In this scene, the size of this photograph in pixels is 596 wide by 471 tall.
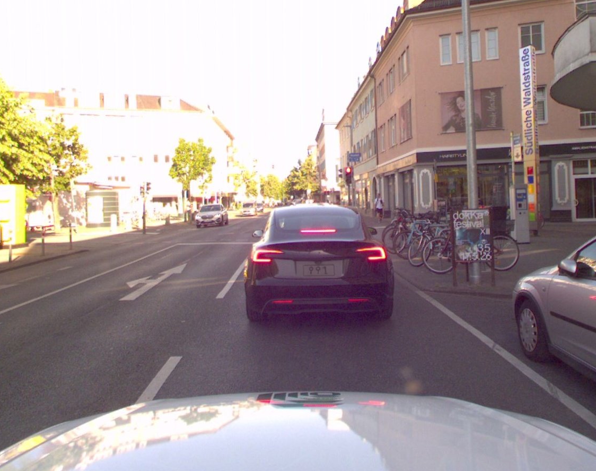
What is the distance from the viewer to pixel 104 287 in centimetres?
969

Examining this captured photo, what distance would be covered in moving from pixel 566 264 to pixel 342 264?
7.93 feet

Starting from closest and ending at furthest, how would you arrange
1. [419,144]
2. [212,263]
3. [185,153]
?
[212,263], [419,144], [185,153]

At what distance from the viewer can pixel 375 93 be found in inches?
1551

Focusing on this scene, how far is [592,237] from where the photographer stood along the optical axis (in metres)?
4.04

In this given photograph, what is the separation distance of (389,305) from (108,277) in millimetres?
7025

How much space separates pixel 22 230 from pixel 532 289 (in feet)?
65.9

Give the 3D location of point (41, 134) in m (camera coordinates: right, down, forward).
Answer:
(-11.01, -4.27, 21.59)

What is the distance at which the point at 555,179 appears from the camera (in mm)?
25006

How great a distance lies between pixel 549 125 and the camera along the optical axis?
81.7 feet

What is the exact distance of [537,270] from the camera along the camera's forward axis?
16.0 ft

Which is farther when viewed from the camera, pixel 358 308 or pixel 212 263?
pixel 212 263

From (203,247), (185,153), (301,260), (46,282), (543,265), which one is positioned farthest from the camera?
(185,153)

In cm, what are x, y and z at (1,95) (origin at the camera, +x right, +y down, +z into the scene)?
(-1140, -532, 1927)

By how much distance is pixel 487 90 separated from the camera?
25.7 m

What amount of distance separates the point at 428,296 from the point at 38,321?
5.50 m

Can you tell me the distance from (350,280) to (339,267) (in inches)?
7.5

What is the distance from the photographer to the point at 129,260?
48.2 feet

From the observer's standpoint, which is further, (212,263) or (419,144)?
(419,144)

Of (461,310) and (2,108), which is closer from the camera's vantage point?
(461,310)

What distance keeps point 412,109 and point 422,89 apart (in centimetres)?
132

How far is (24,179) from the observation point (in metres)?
21.4

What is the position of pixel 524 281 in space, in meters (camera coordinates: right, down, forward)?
(2.17, 0.43, 5.01)
